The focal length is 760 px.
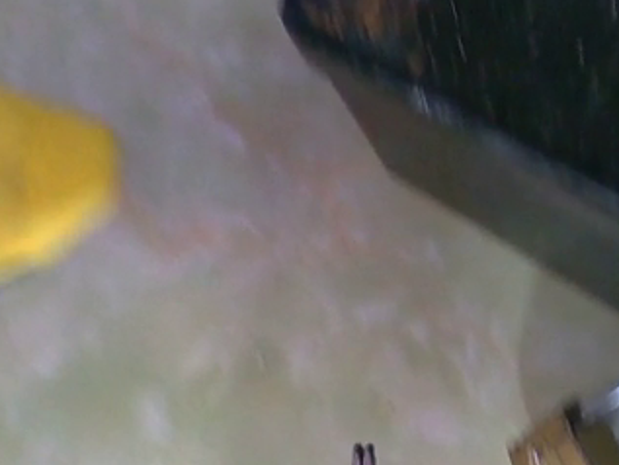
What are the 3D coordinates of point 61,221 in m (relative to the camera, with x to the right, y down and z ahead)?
(-0.049, -0.002, 0.154)

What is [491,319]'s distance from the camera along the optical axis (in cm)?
21.6

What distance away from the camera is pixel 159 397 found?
0.245 metres

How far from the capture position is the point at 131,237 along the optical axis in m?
0.268

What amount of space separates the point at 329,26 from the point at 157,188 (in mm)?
127

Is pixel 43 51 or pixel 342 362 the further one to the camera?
pixel 43 51

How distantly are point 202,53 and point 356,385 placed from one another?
0.449 feet

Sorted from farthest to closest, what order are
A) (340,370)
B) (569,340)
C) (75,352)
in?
1. (75,352)
2. (340,370)
3. (569,340)

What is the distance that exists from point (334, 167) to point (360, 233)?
25 mm

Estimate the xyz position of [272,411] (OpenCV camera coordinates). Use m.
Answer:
(-0.011, 0.054, 0.230)

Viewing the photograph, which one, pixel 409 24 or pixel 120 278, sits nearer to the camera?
pixel 409 24

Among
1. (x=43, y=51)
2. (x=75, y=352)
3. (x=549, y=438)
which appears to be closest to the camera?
(x=549, y=438)

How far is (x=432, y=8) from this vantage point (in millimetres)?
155

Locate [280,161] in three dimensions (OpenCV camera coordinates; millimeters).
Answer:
(-10, -24, 257)

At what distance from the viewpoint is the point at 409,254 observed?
0.231 m

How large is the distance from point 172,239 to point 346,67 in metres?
0.122

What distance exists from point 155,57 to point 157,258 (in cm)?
8.1

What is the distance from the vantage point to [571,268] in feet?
0.635

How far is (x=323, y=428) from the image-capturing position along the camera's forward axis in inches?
8.79

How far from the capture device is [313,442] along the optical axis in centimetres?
22.3

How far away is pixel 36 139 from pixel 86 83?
0.497ft

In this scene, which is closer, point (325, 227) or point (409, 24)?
point (409, 24)

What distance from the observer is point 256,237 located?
0.251m
